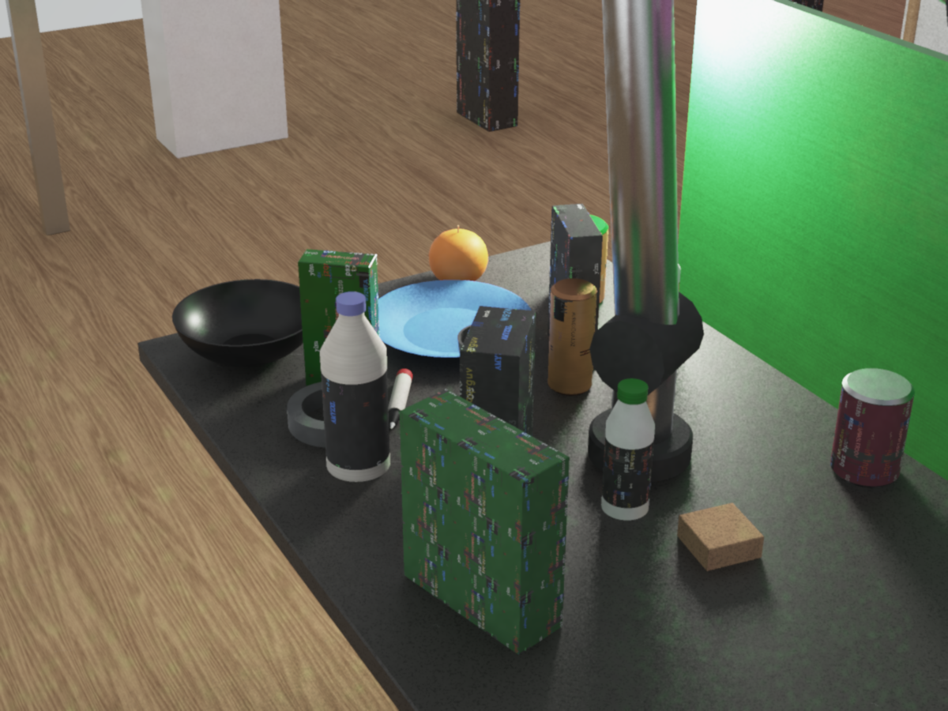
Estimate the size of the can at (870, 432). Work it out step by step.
Actual span: about 12.6 cm
Edges: (862, 486), (881, 369)
Span in the image = sqrt((881 - 862)^2 + (486 - 369)^2) = 119 px
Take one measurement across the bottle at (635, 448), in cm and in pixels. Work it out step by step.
Actual span: about 4.9 cm
Edges: (604, 447), (653, 450)
Span in the image = sqrt((653 - 604)^2 + (450 - 447)^2) = 49 px
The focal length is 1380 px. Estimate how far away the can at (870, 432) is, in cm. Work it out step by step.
Depth = focal length * actual span / span in the image = 1380 * 12.6 / 119 = 146.1 cm
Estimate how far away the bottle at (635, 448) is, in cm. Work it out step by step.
Depth = focal length * actual span / span in the image = 1380 * 4.9 / 49 = 138.0 cm
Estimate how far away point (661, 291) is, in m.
1.407
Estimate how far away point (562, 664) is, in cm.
124.0
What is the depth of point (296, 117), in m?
4.811
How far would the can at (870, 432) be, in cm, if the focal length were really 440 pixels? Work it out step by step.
Depth = focal length * actual span / span in the image = 440 * 12.6 / 119 = 46.6 cm
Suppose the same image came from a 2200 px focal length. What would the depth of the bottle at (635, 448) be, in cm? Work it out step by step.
Depth = focal length * actual span / span in the image = 2200 * 4.9 / 49 = 220.0 cm
